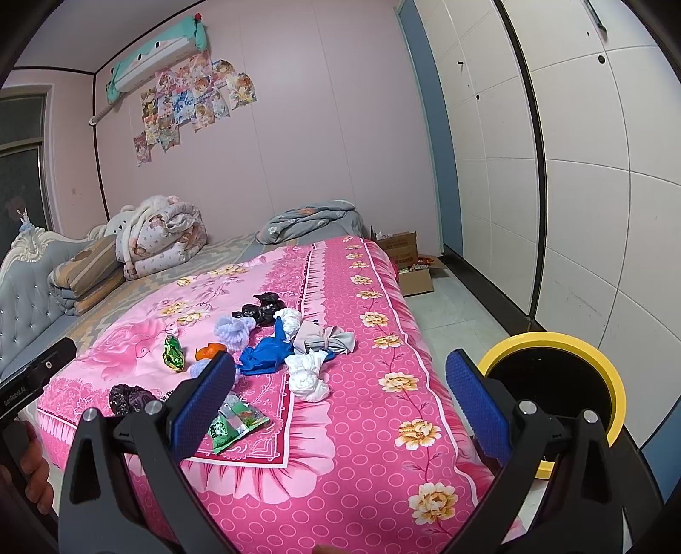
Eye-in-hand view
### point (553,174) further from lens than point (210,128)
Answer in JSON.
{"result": false}

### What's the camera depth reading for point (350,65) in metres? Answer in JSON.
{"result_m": 1.42}

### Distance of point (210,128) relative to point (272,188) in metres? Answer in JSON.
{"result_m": 0.73}

